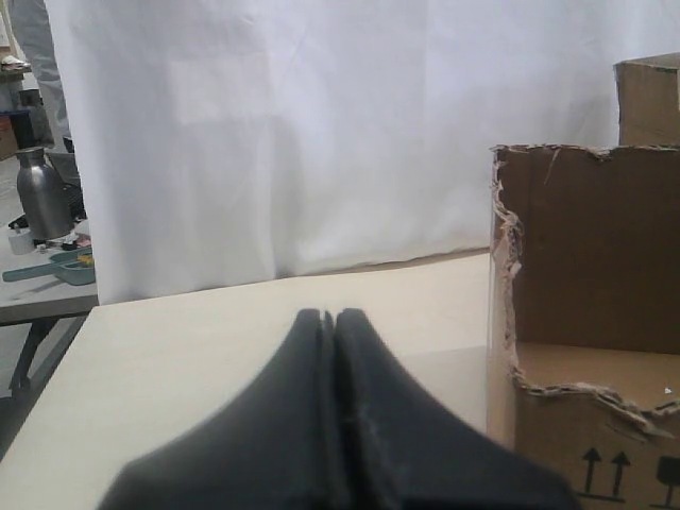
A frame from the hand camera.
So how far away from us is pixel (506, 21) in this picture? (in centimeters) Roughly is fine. roughly 65cm
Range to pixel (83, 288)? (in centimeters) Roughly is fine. roughly 79cm
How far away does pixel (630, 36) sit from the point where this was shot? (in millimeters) roughly 683mm
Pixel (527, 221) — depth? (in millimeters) roughly 457mm
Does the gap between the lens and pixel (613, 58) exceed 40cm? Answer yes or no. yes
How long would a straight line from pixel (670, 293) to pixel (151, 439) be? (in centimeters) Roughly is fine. roughly 46cm
